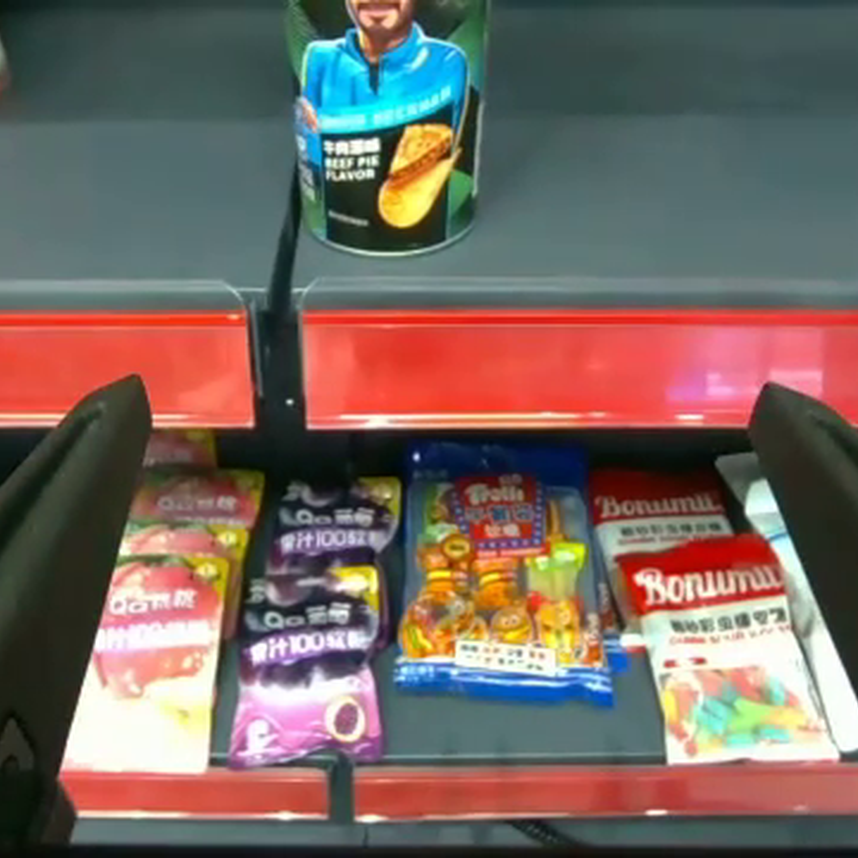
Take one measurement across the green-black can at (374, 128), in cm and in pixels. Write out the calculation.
Real span ≈ 6.2 cm
Opposite edges: (294, 128), (480, 128)
Span in pixels = 480 - 294 = 186 px
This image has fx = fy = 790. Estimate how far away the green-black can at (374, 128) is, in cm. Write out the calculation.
Depth = focal length · real span / span in pixels = 790 · 6.2 / 186 = 26.3 cm
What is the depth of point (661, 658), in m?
0.600
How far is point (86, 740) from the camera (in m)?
0.570
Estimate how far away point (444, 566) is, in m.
0.638
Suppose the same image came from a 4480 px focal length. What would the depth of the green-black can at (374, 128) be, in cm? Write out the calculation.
Depth = focal length · real span / span in pixels = 4480 · 6.2 / 186 = 149.3 cm
